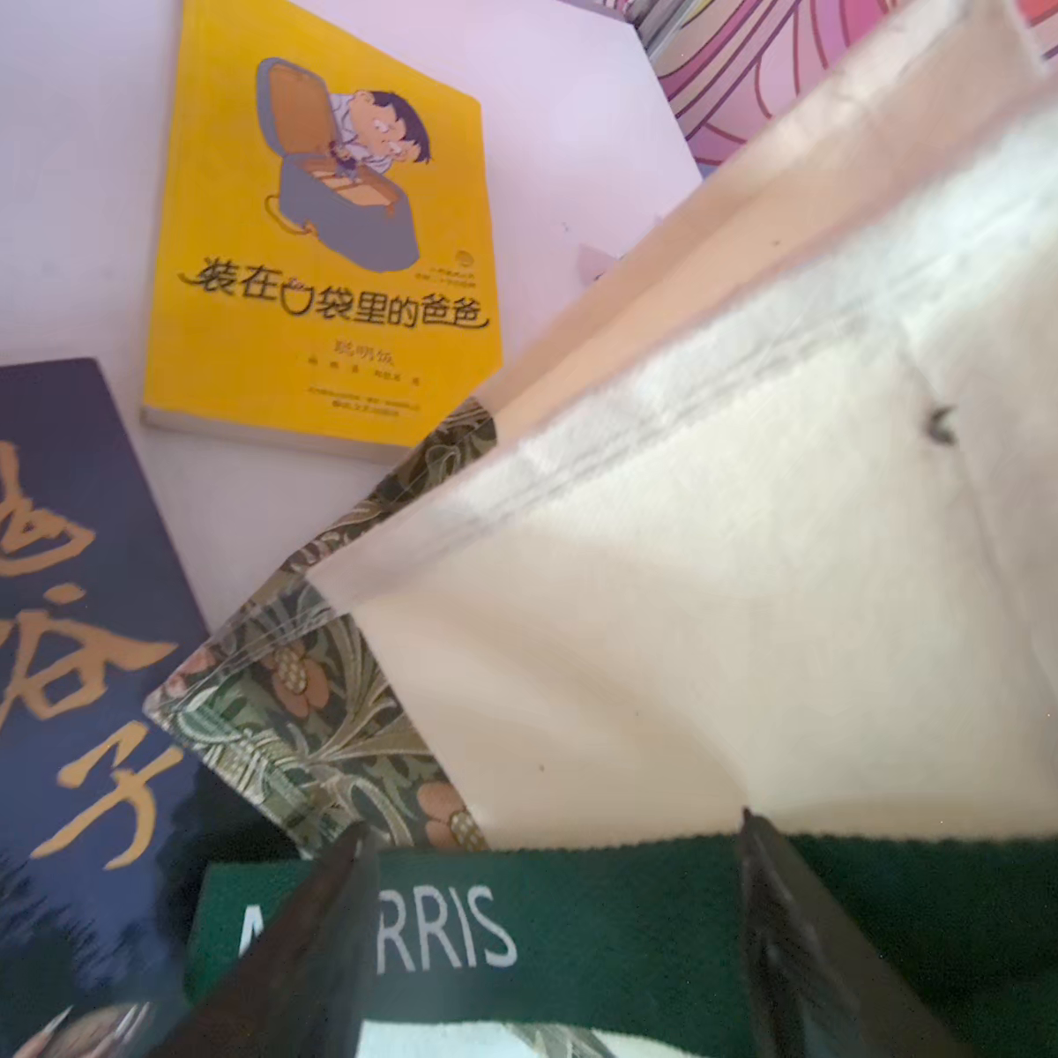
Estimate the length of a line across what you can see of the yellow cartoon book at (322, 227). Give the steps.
Actual size ~ 14.5 cm
Edge pixels: (162, 210), (491, 246)
Apparent size = sqrt((491 - 162)**2 + (246 - 210)**2) = 331 px
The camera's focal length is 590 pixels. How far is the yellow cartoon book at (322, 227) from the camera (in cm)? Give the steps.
Distance from the camera = focal length * actual size / apparent size = 590 * 14.5 / 331 = 25.8 cm
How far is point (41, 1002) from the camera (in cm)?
15.5
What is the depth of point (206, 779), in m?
0.19
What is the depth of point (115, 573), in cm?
18.8
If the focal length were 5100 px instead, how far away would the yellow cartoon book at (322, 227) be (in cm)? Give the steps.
Distance from the camera = focal length * actual size / apparent size = 5100 * 14.5 / 331 = 223.4 cm
